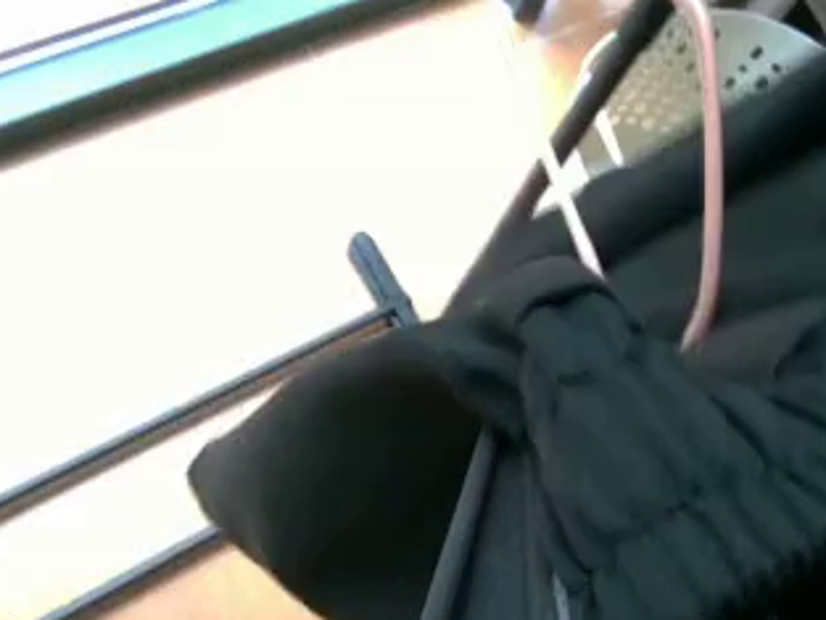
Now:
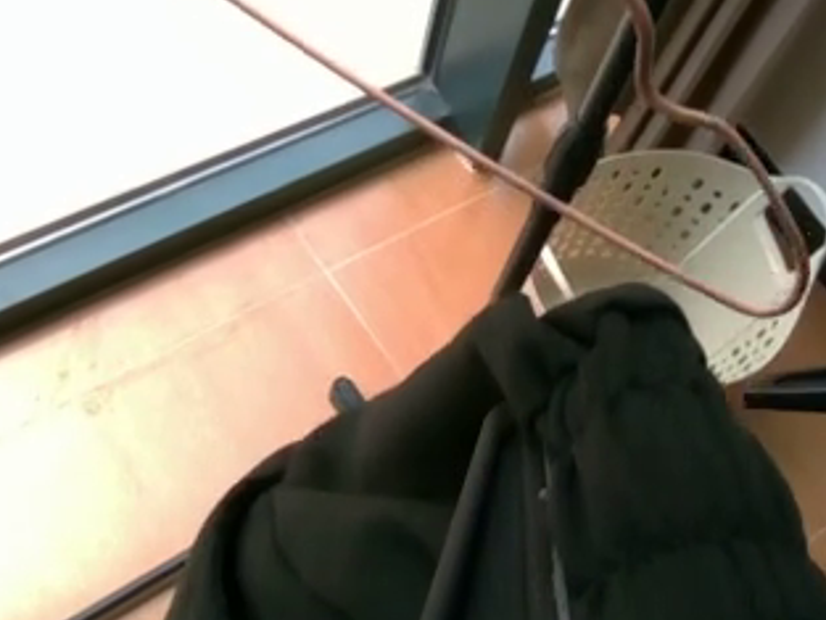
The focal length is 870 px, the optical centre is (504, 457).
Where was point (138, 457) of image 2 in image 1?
[147, 295]
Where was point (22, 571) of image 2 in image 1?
[24, 403]
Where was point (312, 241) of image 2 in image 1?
[340, 80]
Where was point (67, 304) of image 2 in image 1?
[75, 124]
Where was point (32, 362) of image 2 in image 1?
[38, 184]
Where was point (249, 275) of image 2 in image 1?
[271, 111]
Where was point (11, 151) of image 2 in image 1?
out of view
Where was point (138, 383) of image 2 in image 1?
[149, 217]
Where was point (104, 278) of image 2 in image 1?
[116, 99]
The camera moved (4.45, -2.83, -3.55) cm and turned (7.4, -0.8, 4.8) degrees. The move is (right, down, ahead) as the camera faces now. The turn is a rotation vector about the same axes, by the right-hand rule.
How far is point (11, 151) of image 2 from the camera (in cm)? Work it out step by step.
In image 1: out of view, so can't triangulate
Estimated depth ~ 123.2 cm
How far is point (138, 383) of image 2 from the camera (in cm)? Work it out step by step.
In image 1: (149, 217)
Lens distortion: small
Corrected for the turn = (149, 217) rotated by (-7.4, 0.8, -4.8) degrees = (158, 364)
Disparity in x = 158 - 138 = 20 px
Pixels from centre = 158 - 504 = -346 px
Depth = (focal length * move right - pixels from centre * move ahead) / disparity = (870 * 4.45 - (-346) * (-3.55)) / 20 = (3871.5 - 1228.3) / 20 = 2643.2 / 20 = 132.2 cm
